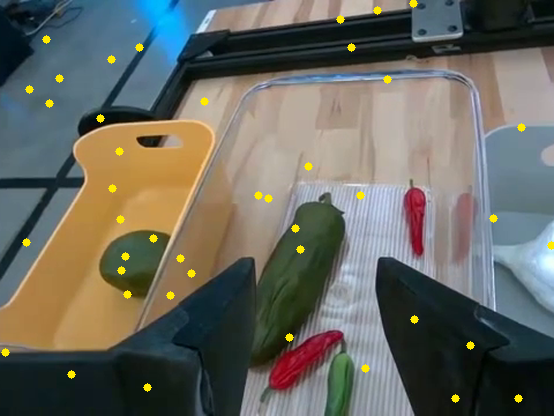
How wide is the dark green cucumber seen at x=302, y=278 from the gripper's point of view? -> 1.8 in
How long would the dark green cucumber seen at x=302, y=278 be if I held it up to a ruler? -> 4.9 in
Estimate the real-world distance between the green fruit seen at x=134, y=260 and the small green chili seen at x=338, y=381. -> 6.7 in
